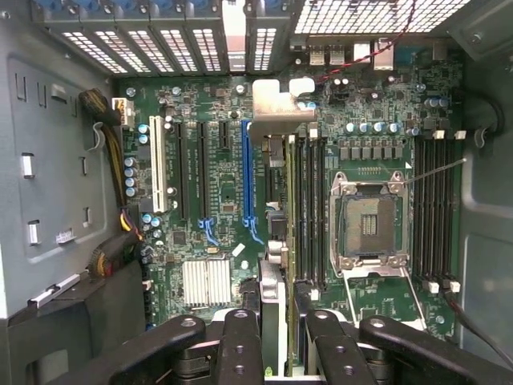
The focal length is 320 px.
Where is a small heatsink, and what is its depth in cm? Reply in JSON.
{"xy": [207, 281], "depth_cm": 29.6}
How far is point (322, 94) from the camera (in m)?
0.293
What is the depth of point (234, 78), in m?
0.290
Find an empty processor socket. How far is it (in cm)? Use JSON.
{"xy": [369, 225], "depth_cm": 30.3}
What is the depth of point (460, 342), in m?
0.311
